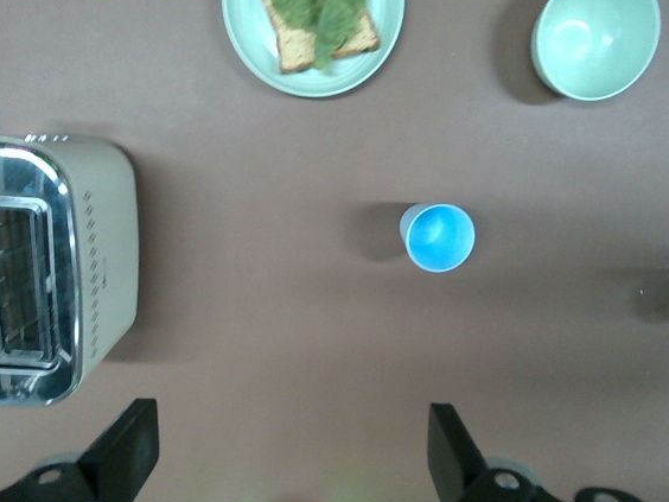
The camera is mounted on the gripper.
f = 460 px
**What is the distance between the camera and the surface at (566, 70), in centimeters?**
55.2cm, roughly.

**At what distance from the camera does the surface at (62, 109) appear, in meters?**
0.533m or so.

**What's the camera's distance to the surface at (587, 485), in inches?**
It's 28.3in away.

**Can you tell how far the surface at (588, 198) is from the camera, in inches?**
The depth is 23.9in.

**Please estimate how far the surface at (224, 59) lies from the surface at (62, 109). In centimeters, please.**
It comes to 20.2cm.

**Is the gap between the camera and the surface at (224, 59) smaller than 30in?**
yes

